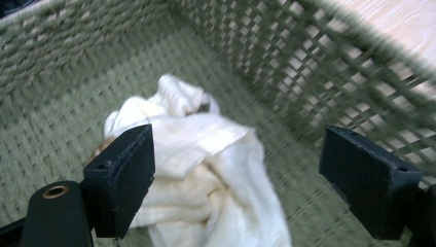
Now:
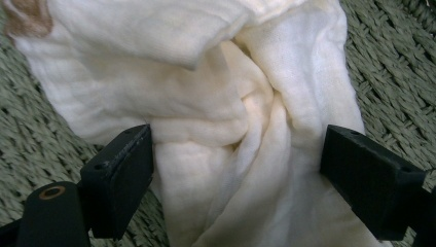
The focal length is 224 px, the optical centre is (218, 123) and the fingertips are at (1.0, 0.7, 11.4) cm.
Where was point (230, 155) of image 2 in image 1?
[203, 227]
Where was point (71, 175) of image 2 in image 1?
out of view
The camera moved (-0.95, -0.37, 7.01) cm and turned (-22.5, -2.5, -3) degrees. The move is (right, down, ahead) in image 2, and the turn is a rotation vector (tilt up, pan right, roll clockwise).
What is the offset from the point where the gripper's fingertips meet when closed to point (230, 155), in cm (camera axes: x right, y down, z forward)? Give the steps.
Match in image 1: (203, 227)
Lens distortion: small, but there's too little parallax to triangulate reliably
Estimated depth ≈ 9.2 cm
Right of the camera = (x - centre x) × depth / focal length = (230 - 218) × 9.2 / 224 = 0.5 cm
Down from the camera = (y - centre y) × depth / focal length = (155 - 123) × 9.2 / 224 = 1.3 cm
Offset = (right, down, depth) - fingertips = (0.5, 1.3, 9.2) - (1.0, 0.7, 11.4) = (-0.5, 0.6, -2.2) cm
Is that point where the fingertips would close? yes
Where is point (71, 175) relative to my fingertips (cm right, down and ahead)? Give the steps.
Match in image 1: out of view, so can't triangulate
Estimated depth ≈ 12.0 cm
Right of the camera = (x - centre x) × depth / focal length = (71 - 218) × 12.0 / 224 = -7.9 cm
Down from the camera = (y - centre y) × depth / focal length = (175 - 123) × 12.0 / 224 = 2.8 cm
Offset = (right, down, depth) - fingertips = (-7.9, 2.8, 12.0) - (1.0, 0.7, 11.4) = (-8.9, 2.1, 0.6) cm
Is that point where the fingertips would close? no
